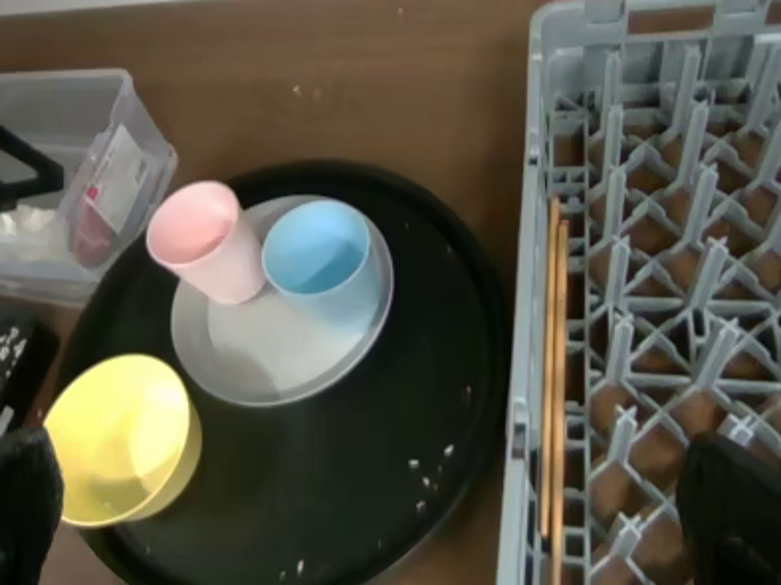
<question>What's the biggest dimension of the pink cup located at (203, 244)? Tell me briefly.</question>
<answer>9.8cm or so.</answer>
<question>Estimate the pink cup located at (203, 244)'s real width, not how big it looks in the image. Tell me briefly.</question>
<answer>Somewhere near 7.0cm.</answer>
<question>Grasp planning: width of the blue cup located at (318, 244)? Tell me briefly.</question>
<answer>It's about 8.8cm across.</answer>
<question>what is distance between the blue cup located at (318, 244) and the pink cup located at (203, 244)
Tell me briefly.</question>
<answer>Roughly 9.7cm.</answer>
<question>Depth of the blue cup located at (318, 244) from the viewer? Tell me briefly.</question>
<answer>It's about 48.0cm away.</answer>
